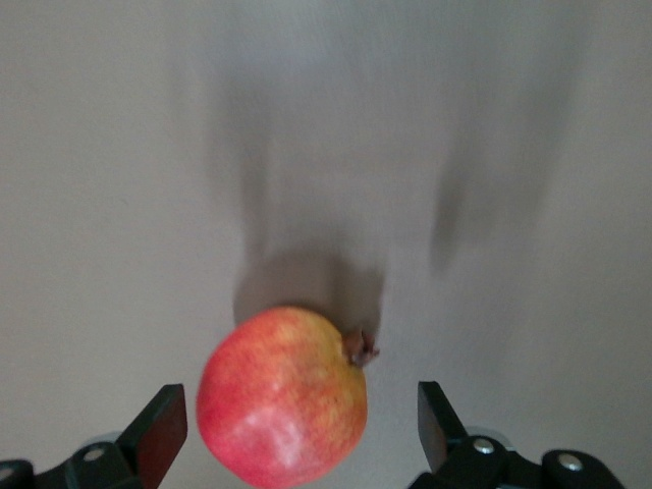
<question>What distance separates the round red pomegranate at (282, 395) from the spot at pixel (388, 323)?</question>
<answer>roughly 7.7 centimeters</answer>
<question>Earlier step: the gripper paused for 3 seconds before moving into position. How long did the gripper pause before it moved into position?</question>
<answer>The gripper paused for 3 seconds.</answer>
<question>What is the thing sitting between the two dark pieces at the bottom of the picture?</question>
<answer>A pomegranate</answer>
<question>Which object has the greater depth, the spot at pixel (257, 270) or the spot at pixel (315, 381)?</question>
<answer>the spot at pixel (257, 270)</answer>
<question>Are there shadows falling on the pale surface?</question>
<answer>Yes, there are</answer>
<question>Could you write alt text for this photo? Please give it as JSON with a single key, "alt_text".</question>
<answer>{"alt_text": "A red and yellow pomegranate on a plain pale surface, between the two black jaws of a gripper."}</answer>
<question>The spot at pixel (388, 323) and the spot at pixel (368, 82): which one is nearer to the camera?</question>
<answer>the spot at pixel (368, 82)</answer>
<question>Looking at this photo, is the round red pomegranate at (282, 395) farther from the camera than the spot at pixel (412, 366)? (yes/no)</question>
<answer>no</answer>
